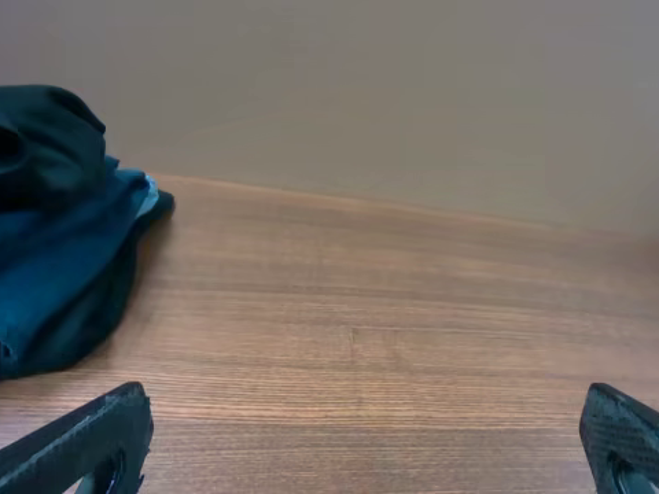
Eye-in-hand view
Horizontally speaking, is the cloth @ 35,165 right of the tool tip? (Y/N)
N
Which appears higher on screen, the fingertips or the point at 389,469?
the fingertips
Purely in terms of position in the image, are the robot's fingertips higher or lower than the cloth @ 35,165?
lower
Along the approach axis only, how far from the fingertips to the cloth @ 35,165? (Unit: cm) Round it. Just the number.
21
